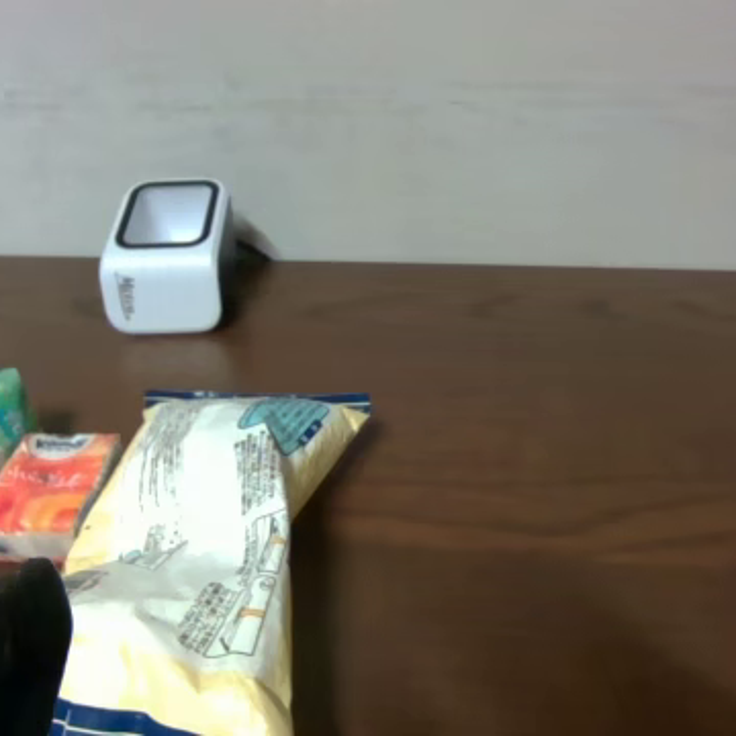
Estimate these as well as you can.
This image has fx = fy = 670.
Input: I need to line up with the orange packet. How far sideways in centimetres?
Output: left by 16.8 cm
Input: Please tell me the depth of the chip bag at column 176, row 563 as seen from the camera. (in centimetres)
Output: about 26.4 cm
Input: Along the approach axis, how far is the orange packet ahead of the jaws in centimetres?
Output: about 20.1 cm
Input: Sideways adjustment for the chip bag at column 176, row 563 in centimetres?
Output: left by 8.6 cm
